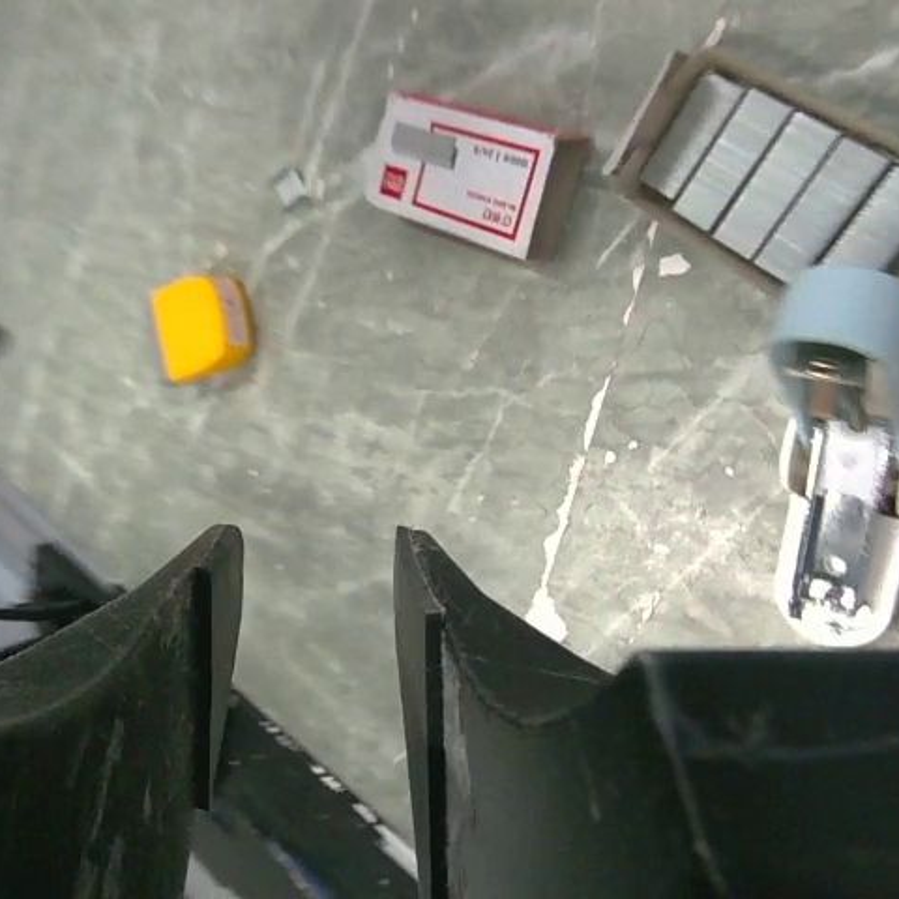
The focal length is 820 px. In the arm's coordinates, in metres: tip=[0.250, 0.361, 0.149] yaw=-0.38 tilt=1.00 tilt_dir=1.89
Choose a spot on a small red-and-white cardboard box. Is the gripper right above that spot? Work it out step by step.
Small red-and-white cardboard box: at (474, 173)
Going straight down, the gripper lands at: (651, 453)
Gap right in the picture ≈ -0.053 m
Gap up in the picture ≈ 0.084 m
Picture right, in the arm's axes = (cos(yaw), sin(yaw)) = (cos(-0.38), sin(-0.38)) = (0.929, -0.371)
Picture up, in the arm's axes = (-sin(yaw), cos(yaw)) = (0.371, 0.929)
Move = gap right * picture right + gap up * picture up = -0.053 * (0.929, -0.371) + 0.084 * (0.371, 0.929) = (-0.018, 0.098) m
New position = tip + move = (0.250, 0.361) + (-0.018, 0.098) = (0.232, 0.459) m
Distance to move = sqrt((-0.018)^2 + 0.098^2) = 0.100 m
Lined up (within 0.02 m)? 0.100 >= 0.02, so no
